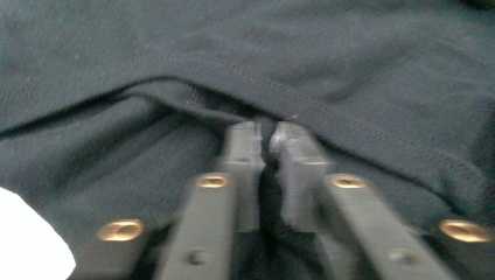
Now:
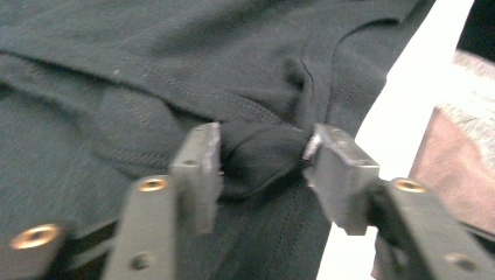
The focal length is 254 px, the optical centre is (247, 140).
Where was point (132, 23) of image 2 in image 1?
out of view
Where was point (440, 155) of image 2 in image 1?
out of view
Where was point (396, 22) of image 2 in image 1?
out of view
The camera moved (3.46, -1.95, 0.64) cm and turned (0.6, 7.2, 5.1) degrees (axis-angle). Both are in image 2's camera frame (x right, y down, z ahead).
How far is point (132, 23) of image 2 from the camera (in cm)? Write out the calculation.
Match in image 1: out of view, so can't triangulate
Estimated depth ≈ 15.0 cm
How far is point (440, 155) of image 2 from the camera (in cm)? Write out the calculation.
Match in image 1: out of view, so can't triangulate
Estimated depth ≈ 21.7 cm
